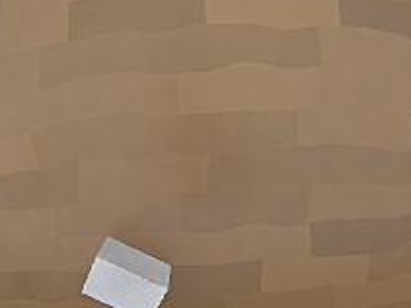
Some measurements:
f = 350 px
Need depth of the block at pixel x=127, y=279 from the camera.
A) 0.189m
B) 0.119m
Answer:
A) 0.189m
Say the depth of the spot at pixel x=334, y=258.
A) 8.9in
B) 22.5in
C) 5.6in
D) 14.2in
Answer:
A) 8.9in
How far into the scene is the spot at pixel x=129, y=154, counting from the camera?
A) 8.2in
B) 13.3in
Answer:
A) 8.2in
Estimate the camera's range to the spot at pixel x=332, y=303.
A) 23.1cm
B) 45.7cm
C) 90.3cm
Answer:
A) 23.1cm
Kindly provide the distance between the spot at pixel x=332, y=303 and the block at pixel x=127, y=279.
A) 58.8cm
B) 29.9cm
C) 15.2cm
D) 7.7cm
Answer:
C) 15.2cm
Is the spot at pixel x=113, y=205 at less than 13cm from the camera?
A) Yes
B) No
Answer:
B) No
